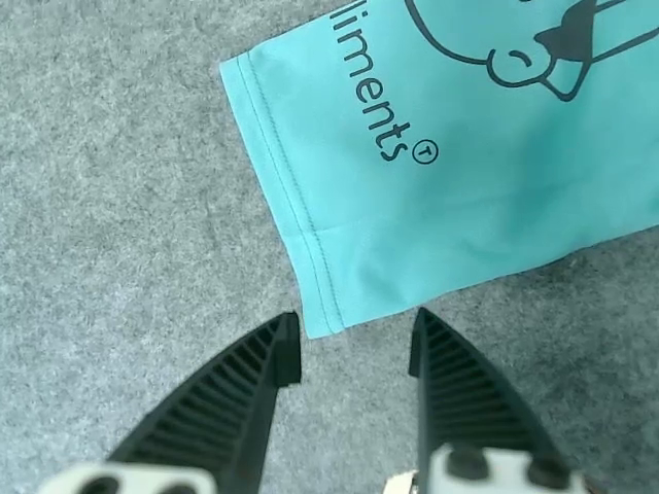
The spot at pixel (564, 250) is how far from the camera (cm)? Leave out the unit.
21.3

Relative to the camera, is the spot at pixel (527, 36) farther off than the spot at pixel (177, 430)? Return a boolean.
True

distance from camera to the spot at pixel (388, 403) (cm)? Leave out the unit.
22.7

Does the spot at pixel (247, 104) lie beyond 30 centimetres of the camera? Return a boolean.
False

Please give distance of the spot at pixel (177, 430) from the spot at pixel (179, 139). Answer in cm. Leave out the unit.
17.0

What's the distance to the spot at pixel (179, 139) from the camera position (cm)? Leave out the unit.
22.9

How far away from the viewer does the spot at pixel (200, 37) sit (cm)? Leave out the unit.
22.2

